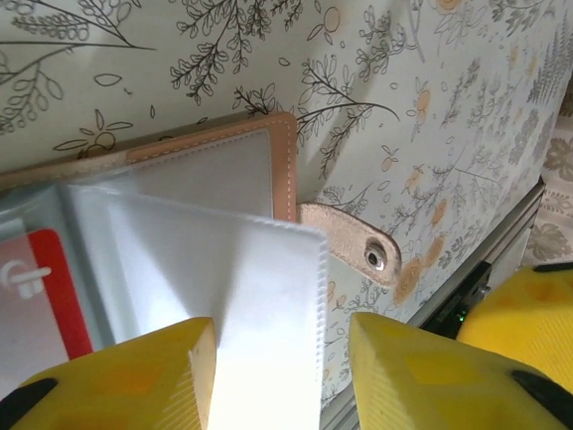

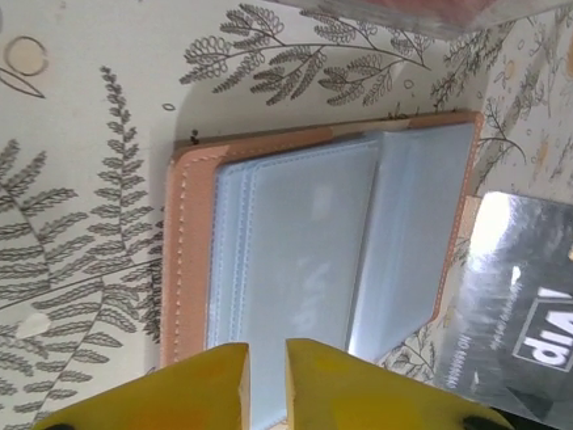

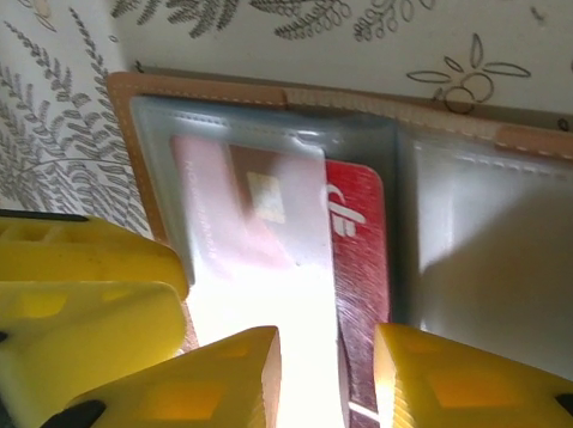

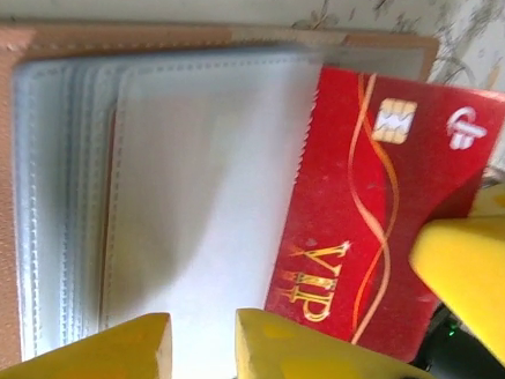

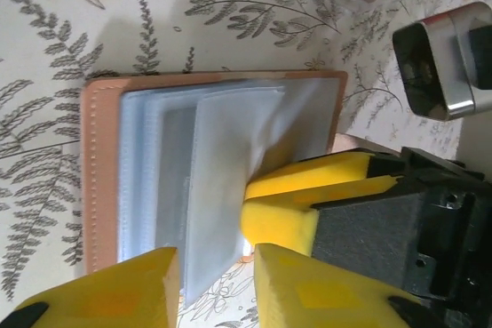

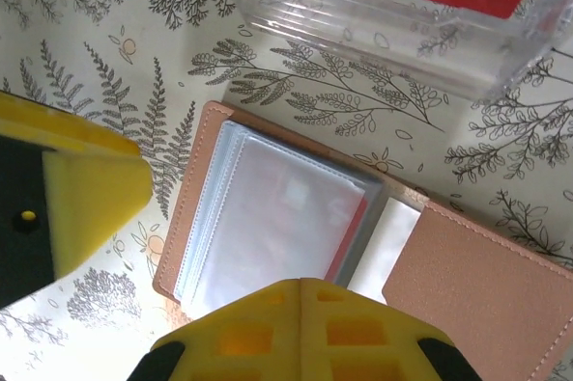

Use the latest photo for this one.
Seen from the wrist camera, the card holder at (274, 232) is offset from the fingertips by 1.0 centimeters to the left.
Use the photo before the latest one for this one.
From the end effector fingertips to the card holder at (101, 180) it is 5.3 centimeters.
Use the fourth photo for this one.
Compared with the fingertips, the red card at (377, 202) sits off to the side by 4.9 centimeters to the right.
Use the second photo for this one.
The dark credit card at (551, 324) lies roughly 11.2 centimeters from the fingertips.
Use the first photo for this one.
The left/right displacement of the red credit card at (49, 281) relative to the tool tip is 5.3 centimeters to the left.
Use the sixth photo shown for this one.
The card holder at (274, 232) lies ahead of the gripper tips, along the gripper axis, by 5.7 centimeters.
